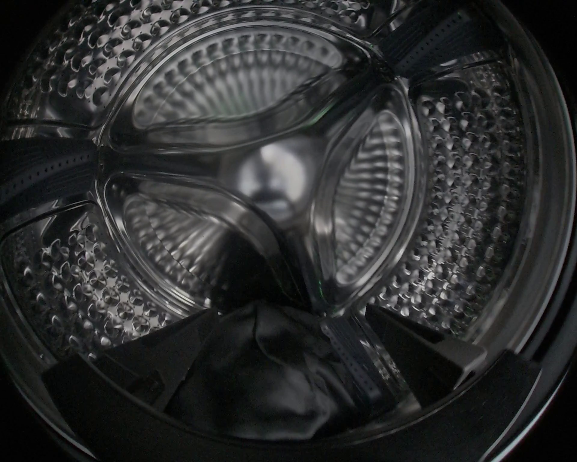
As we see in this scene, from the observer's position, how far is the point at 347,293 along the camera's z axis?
0.261 metres

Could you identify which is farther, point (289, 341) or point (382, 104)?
point (382, 104)

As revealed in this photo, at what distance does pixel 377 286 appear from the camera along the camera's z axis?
248mm

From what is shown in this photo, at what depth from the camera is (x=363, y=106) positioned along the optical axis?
6.18 inches

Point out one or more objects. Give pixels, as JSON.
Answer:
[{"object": "dark cloth", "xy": [258, 380]}, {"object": "shiny drum", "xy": [468, 180]}]

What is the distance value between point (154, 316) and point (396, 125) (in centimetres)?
46.8

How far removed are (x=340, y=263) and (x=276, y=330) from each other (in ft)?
0.426

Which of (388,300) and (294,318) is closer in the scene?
(294,318)

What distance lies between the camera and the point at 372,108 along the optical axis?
16.4 cm

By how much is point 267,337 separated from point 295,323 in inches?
1.70

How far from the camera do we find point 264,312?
6.47 inches

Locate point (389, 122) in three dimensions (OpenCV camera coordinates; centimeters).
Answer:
(15.4, -16.5, 18.2)

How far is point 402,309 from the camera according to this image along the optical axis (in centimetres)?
19.8

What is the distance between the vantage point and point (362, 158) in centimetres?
18.4

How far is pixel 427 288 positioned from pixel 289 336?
0.689 ft

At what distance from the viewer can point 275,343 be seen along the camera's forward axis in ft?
0.433

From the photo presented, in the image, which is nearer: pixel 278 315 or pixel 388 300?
pixel 278 315

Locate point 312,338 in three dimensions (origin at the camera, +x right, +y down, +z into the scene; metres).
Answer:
(0.029, 0.125, 0.158)
